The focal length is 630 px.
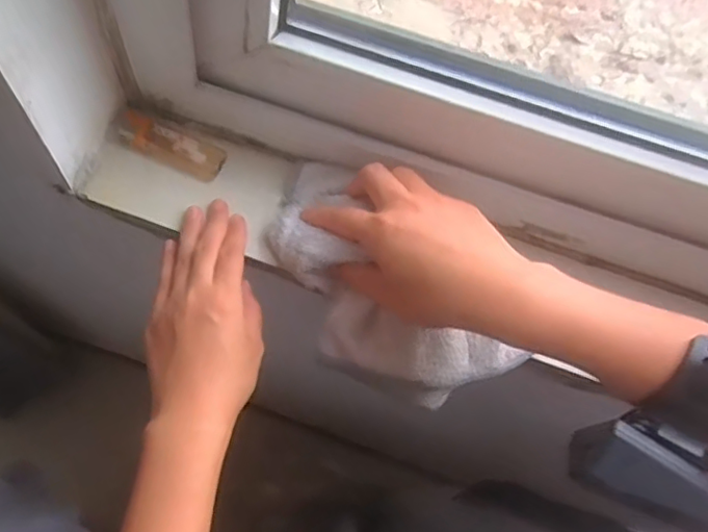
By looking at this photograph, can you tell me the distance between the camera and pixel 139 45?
1.286 ft

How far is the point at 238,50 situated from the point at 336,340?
19.5 cm

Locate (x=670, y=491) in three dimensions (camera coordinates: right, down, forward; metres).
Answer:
(0.142, 0.104, 0.313)

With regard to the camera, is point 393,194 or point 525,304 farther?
point 393,194

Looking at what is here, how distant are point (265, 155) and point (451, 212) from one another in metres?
0.156

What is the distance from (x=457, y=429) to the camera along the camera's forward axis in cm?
111.0

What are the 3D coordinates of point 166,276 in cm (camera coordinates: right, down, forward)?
(-12.4, 0.7, 40.4)

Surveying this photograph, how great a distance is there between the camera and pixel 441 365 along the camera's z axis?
1.336 ft

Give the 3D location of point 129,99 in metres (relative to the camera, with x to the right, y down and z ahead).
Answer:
(-0.164, -0.122, 0.444)

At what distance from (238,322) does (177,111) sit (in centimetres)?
17.5

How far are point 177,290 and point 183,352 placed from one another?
0.143 ft

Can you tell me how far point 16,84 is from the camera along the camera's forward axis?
30.8cm

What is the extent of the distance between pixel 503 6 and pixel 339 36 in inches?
9.41

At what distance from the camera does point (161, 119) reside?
45.1 cm

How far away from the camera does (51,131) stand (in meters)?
0.359

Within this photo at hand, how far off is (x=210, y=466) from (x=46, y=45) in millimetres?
249

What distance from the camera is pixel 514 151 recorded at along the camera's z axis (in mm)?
423

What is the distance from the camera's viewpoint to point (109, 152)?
0.436 metres

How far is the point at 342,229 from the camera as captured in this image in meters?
0.391

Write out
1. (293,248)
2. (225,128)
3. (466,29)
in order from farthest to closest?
(466,29) > (225,128) > (293,248)

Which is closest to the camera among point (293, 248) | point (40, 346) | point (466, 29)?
point (293, 248)

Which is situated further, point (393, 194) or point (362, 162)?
point (362, 162)
